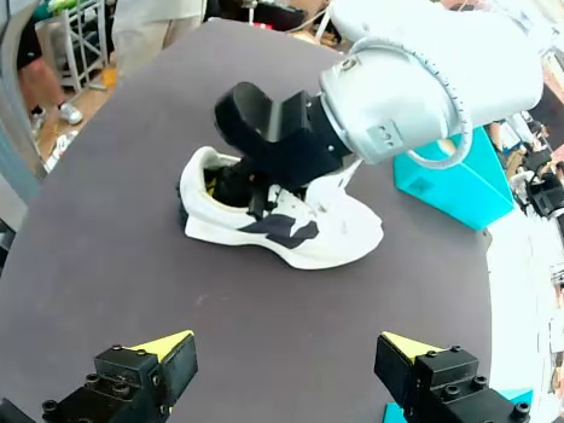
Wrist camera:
Taking depth into account, point 389,314 and point 343,215 are 181 mm apart.
Comparing point 389,314 and point 459,213, the more distant object is point 459,213.
Seen from the camera, of point 71,249 and point 413,126 the further one is point 71,249.
Point 413,126 and point 459,213 sit about 466 mm from each other.
From the camera's viewpoint, the farther of point 228,57 and point 80,198 is point 228,57.
